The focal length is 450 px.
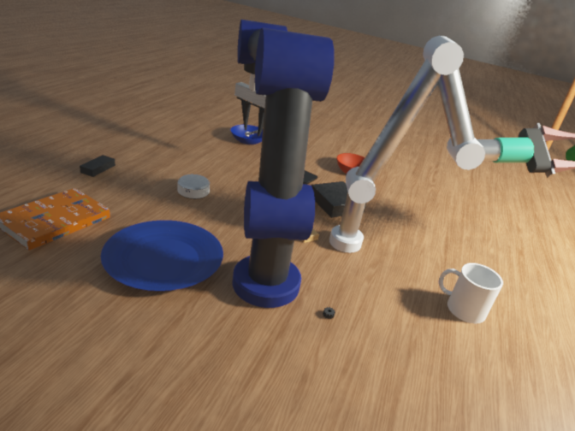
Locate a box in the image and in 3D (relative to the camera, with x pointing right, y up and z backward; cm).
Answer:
(331, 197), at (12.5, 5.2, -126.6)

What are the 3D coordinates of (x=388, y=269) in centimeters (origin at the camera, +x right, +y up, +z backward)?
(24.5, -13.1, -107.6)

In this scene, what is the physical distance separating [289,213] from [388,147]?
309 millimetres

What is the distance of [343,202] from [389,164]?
0.46 metres

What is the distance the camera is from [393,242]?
1.18 m

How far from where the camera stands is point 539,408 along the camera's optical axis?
2.572 ft

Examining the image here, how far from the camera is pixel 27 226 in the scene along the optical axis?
985 mm

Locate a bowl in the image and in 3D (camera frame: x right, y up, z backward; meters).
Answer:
(240, 132), at (-0.167, 0.301, -1.634)

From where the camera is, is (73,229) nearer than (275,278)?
No

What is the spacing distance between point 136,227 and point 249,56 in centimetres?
51.6

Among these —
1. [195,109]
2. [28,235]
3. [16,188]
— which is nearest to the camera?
[28,235]

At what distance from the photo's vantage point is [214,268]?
0.96 m

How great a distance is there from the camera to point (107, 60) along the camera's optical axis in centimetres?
218.4

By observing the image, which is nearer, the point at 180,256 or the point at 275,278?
the point at 275,278

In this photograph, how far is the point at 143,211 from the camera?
3.731ft

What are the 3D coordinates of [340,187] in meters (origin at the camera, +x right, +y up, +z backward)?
(0.156, 0.082, -1.324)

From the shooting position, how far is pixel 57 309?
0.83 metres

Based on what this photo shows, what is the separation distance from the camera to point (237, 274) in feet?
3.05

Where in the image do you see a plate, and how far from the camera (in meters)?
(162, 255), 0.996 meters

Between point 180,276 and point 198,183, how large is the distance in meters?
0.35
